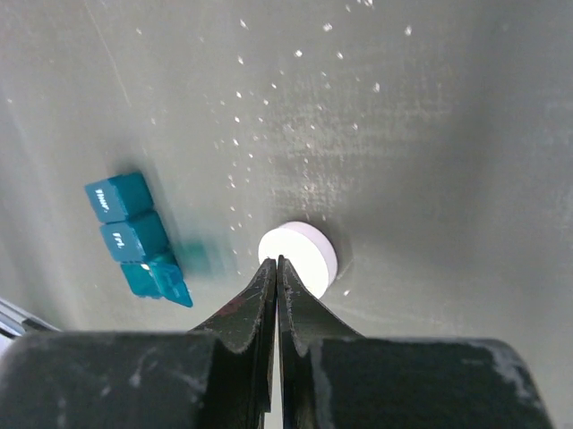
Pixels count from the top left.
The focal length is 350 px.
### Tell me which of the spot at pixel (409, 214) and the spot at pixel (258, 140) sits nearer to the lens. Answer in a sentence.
Out of the spot at pixel (409, 214) and the spot at pixel (258, 140), closest to the camera is the spot at pixel (409, 214).

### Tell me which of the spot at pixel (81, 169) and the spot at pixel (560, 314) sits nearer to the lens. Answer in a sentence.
Out of the spot at pixel (81, 169) and the spot at pixel (560, 314), closest to the camera is the spot at pixel (560, 314).

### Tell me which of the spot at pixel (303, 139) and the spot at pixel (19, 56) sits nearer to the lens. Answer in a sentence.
Out of the spot at pixel (303, 139) and the spot at pixel (19, 56), closest to the camera is the spot at pixel (303, 139).

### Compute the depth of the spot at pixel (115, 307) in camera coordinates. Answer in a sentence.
The image puts the spot at pixel (115, 307) at a depth of 34.4cm.

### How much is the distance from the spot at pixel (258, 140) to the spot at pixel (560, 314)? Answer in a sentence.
The spot at pixel (560, 314) lies at a distance from the spot at pixel (258, 140) of about 14.1cm.

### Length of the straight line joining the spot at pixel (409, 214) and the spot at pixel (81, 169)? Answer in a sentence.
Taking depth into account, the spot at pixel (409, 214) and the spot at pixel (81, 169) are 25.9cm apart.

